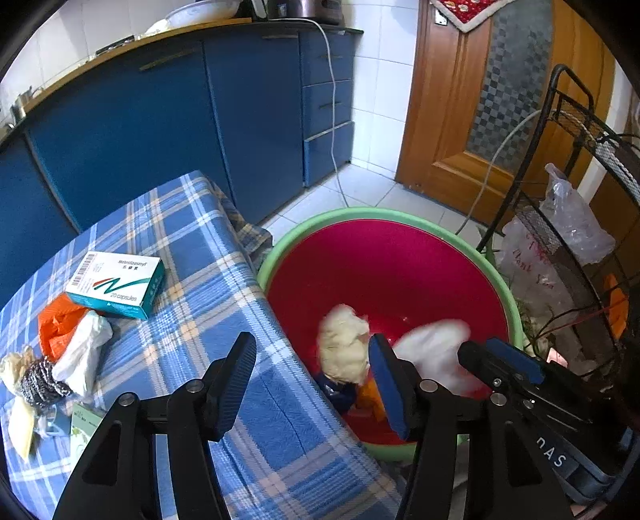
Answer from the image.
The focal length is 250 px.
<question>Need to know if the medicine box seen at (115, 284) is further from the camera than the wooden door seen at (476, 100).</question>
<answer>no</answer>
<question>Give the depth of the point at (221, 447) relative to the camera. No need to be exact.</question>
<answer>about 4 in</answer>
<question>camera distance: the point at (259, 437) less than the point at (215, 338)?</question>
<answer>yes</answer>
<question>Relative to the camera, is the point at (125, 241) farther off than the point at (221, 310)?</question>
<answer>yes</answer>
<question>I'd like the distance from the camera to the point at (263, 307). No need to be exact.</question>
<answer>about 7 in</answer>
<question>Depth reading at the point at (485, 141)? No need to be exact.</question>
<answer>about 29 in</answer>
